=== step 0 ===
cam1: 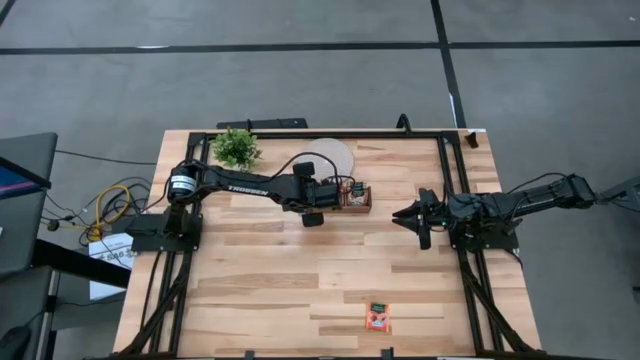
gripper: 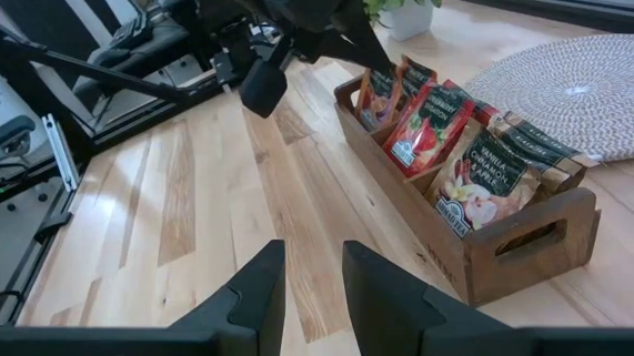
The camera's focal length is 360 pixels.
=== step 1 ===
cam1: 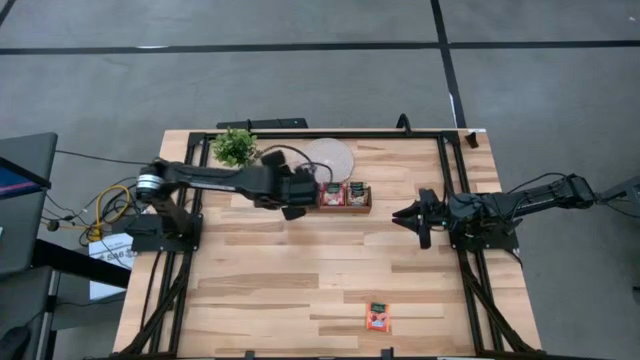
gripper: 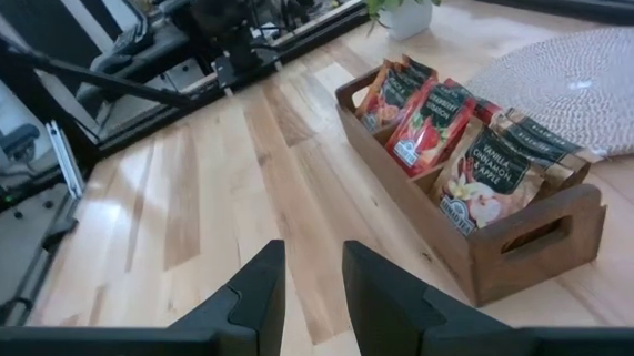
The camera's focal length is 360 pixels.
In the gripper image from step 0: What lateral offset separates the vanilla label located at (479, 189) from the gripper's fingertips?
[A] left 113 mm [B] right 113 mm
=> B
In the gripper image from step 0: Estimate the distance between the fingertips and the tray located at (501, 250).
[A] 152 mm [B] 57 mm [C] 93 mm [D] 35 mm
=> A
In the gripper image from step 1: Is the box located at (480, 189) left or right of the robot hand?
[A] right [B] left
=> A
